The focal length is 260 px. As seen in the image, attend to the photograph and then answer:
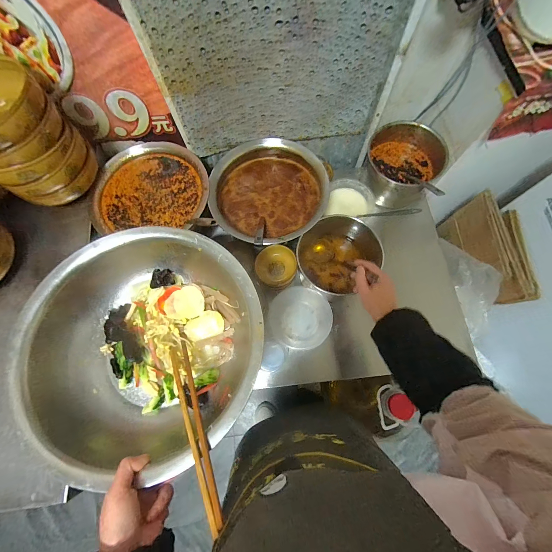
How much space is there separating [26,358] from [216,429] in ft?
0.942

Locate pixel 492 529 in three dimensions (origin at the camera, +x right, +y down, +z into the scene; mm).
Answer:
(152, 178, 186)

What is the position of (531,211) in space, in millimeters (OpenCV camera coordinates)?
(629, -158, 653)

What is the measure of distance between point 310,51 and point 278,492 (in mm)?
696

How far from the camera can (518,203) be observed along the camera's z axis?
26.65 inches

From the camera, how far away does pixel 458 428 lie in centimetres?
31.9

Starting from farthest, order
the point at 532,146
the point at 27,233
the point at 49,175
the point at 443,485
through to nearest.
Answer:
the point at 532,146
the point at 27,233
the point at 49,175
the point at 443,485

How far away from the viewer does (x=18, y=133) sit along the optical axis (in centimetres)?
48.7

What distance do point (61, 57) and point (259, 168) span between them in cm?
45.0

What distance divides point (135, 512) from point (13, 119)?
0.646 meters

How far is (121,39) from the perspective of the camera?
50.4cm

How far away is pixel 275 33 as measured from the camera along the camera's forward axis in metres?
0.475

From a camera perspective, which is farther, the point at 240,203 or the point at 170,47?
the point at 240,203

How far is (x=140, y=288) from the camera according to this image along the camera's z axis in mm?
484

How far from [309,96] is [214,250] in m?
0.439

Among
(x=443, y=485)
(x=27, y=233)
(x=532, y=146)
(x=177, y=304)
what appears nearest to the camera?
(x=443, y=485)

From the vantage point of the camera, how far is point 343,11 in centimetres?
45.8

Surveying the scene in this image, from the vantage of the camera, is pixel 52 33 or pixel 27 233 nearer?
pixel 52 33

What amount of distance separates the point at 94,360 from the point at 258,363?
0.959 feet

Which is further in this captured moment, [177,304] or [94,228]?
[94,228]

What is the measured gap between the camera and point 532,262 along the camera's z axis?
0.653 metres

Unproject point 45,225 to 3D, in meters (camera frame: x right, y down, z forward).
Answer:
(-0.568, -0.124, 0.653)

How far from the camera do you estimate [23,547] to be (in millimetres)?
1137
